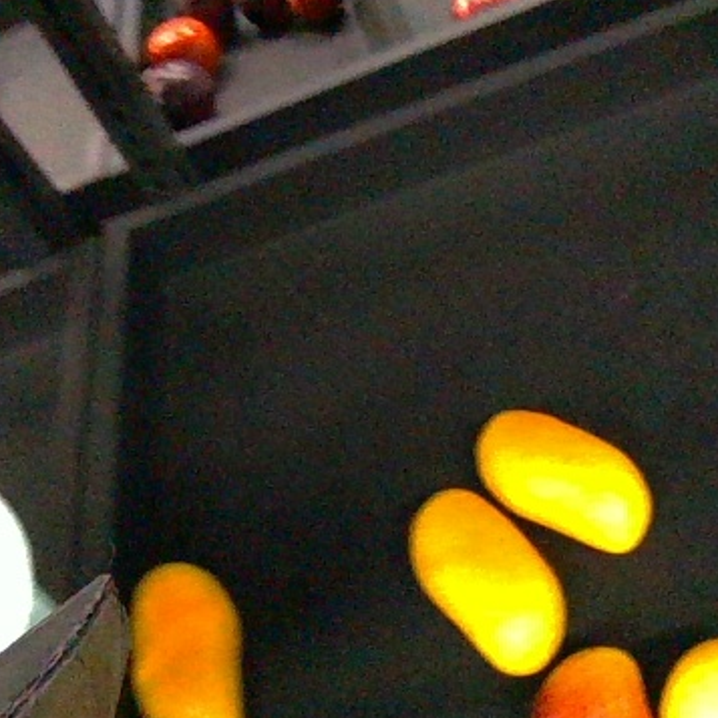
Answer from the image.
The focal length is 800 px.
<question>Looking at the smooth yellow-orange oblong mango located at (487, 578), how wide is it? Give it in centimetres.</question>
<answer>Roughly 6.4 cm.</answer>
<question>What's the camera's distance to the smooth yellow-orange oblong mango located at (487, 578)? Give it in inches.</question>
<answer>Roughly 17.7 in.</answer>
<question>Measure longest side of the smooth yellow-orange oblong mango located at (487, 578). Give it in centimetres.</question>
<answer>Roughly 11.4 cm.</answer>
